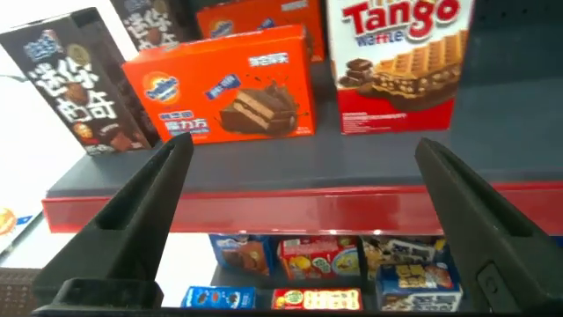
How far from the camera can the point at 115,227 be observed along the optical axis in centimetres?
8.0

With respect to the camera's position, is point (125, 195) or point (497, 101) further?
point (497, 101)

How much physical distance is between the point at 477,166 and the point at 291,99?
0.537 feet

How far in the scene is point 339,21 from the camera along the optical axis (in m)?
0.217

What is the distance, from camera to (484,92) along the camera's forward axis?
29.5cm

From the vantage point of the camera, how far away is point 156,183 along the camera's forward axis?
92mm

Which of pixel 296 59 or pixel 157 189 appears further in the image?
pixel 296 59

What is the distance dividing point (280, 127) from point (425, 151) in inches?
7.53

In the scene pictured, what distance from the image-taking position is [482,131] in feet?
0.832

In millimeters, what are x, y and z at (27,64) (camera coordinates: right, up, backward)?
(-254, 97, -283)

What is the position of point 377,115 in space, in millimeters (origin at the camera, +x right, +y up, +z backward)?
(88, 43, -266)

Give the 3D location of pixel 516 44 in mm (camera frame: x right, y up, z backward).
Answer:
(290, 146, -355)

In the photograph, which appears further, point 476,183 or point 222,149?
point 222,149

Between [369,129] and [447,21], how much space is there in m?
0.105

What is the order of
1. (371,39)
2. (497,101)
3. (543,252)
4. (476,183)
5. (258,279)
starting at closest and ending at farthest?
(543,252) → (476,183) → (371,39) → (497,101) → (258,279)

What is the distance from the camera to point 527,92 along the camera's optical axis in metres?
0.282

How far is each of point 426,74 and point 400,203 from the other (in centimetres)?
10.7

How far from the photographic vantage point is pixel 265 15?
15.65 inches

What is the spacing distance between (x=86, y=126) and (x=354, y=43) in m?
0.306

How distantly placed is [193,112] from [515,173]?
0.287 meters

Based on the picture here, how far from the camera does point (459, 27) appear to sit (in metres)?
0.208

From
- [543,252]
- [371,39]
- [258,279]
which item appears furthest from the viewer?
[258,279]

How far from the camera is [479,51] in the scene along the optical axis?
1.179ft
